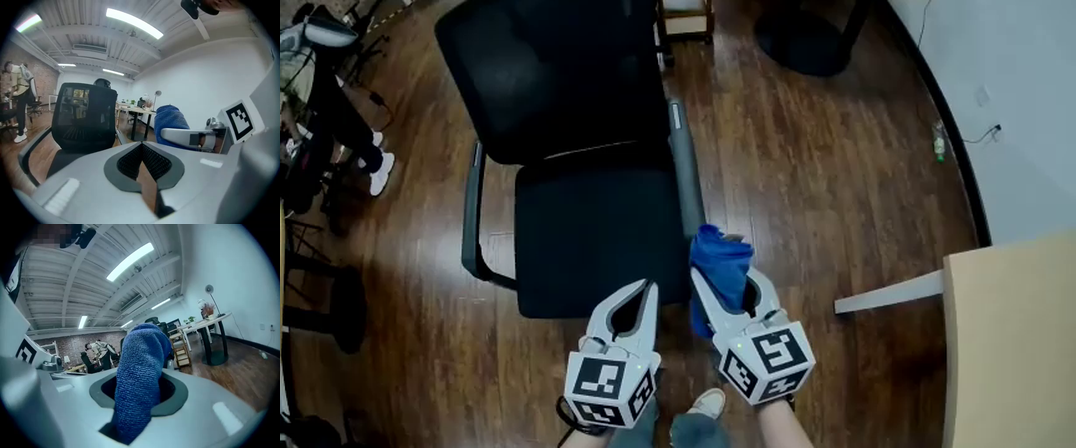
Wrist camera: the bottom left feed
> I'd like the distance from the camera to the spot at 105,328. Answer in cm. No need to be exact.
I'd say 436 cm.
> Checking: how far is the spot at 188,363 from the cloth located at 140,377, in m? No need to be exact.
approx 1.57 m
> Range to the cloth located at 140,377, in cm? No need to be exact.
5 cm.
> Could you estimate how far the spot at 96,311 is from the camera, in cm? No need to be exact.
Roughly 298 cm.
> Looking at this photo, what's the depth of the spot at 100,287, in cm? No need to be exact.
Estimated at 184 cm.
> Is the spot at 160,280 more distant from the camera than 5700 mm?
No
